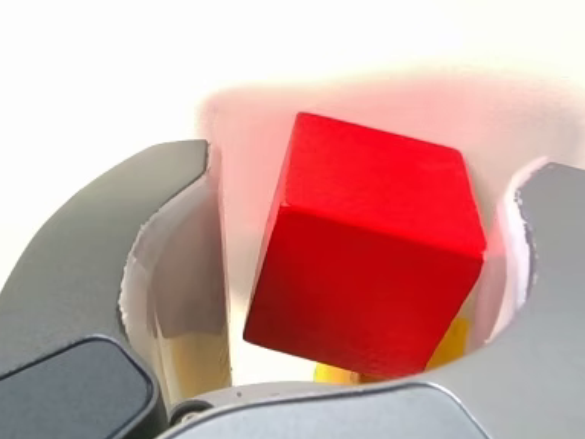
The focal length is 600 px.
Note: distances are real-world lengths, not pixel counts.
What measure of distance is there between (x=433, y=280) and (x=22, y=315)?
68 millimetres

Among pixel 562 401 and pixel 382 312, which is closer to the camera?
pixel 562 401

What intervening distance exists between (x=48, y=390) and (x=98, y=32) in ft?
0.318

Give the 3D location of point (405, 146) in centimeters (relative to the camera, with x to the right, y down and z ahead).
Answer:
(2.5, -1.6, 13.6)

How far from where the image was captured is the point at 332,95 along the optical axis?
0.141m

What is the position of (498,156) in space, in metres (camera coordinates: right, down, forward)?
(0.048, -0.015, 0.147)

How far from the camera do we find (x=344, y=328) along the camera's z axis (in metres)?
0.116

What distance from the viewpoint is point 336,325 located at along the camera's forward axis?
0.381 feet

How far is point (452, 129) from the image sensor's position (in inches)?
5.65

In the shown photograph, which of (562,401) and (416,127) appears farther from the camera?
(416,127)

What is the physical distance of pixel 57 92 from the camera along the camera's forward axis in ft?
0.481

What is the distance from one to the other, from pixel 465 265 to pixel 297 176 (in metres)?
0.033

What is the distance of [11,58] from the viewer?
142 millimetres

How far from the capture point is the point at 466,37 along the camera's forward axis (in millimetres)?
131

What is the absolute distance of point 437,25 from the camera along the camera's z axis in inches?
5.11

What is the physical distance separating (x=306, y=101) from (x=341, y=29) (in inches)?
0.74

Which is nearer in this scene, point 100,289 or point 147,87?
point 100,289
